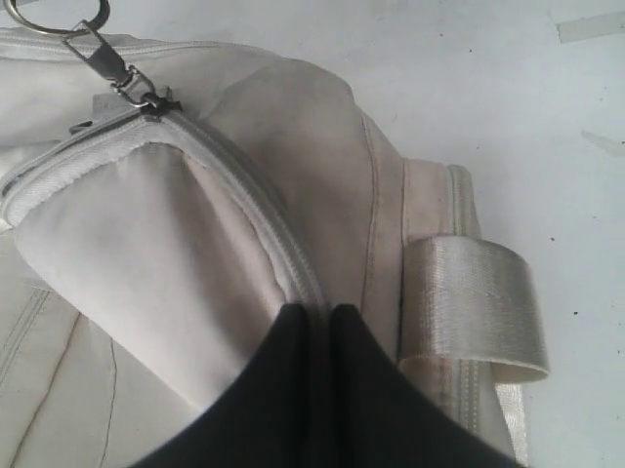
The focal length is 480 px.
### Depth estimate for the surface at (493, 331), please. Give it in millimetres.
143 mm

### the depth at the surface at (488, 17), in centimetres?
37.8 cm

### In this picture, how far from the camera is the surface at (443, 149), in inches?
13.0 in

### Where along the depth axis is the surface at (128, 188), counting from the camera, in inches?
6.0 in

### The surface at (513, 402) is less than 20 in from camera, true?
yes

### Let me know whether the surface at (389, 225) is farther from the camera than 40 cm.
no

